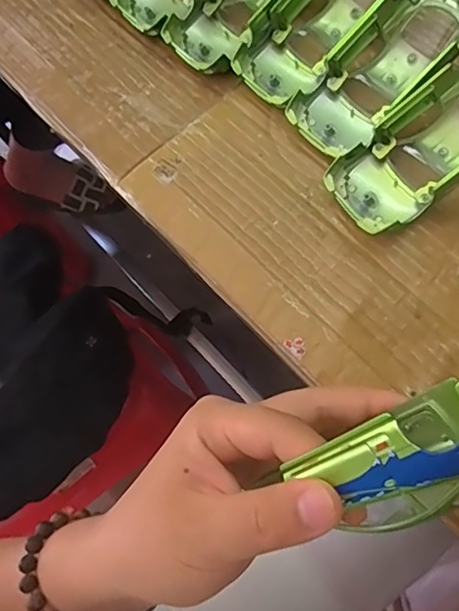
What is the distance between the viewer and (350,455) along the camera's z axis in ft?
0.572

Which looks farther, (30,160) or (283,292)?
(30,160)

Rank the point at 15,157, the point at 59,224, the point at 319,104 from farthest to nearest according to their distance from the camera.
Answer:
1. the point at 59,224
2. the point at 15,157
3. the point at 319,104

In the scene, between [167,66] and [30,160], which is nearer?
[167,66]

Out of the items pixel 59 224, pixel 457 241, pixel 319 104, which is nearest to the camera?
pixel 457 241

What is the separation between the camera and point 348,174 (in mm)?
312

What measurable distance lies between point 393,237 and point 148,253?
0.950m

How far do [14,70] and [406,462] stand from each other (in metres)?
0.361

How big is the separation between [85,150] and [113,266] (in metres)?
0.872

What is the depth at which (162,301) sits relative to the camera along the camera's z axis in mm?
1222

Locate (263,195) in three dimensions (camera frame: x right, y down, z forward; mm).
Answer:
(20, -65, 316)

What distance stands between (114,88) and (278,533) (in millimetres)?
300

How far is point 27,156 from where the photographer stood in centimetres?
93.7

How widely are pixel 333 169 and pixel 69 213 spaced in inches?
33.78

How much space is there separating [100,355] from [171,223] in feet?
1.106

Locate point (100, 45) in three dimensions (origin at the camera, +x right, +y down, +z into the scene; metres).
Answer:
(-0.088, -0.179, 0.375)

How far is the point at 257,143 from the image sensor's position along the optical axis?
1.083 feet

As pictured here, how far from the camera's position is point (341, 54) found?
0.317 metres

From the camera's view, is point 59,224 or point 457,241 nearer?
point 457,241

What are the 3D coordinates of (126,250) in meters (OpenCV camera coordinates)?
(-0.224, -0.121, 1.198)

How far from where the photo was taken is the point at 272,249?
0.998 ft

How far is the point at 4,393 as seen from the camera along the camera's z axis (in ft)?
1.808

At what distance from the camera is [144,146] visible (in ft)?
1.112
